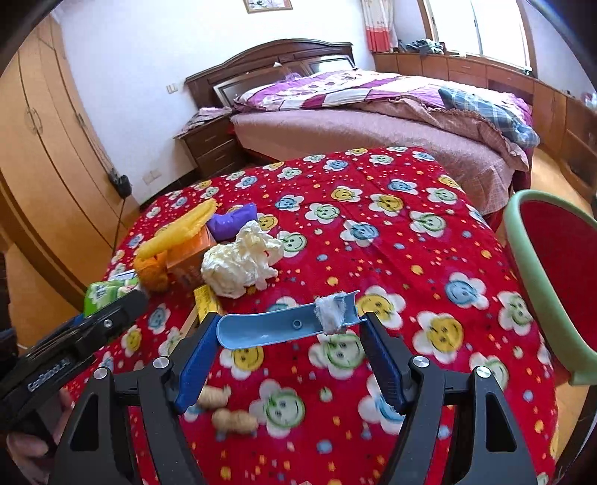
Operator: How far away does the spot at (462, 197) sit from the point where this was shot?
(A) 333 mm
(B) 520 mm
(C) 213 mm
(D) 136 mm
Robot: C
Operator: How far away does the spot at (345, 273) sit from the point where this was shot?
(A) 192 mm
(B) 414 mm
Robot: A
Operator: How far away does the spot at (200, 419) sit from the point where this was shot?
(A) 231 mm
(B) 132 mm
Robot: B
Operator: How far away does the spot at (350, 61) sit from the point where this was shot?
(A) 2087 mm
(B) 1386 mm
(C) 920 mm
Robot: A
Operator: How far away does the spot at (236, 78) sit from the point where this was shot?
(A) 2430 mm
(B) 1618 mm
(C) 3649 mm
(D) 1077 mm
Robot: B
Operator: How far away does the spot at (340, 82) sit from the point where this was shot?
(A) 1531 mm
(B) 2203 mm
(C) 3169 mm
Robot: A
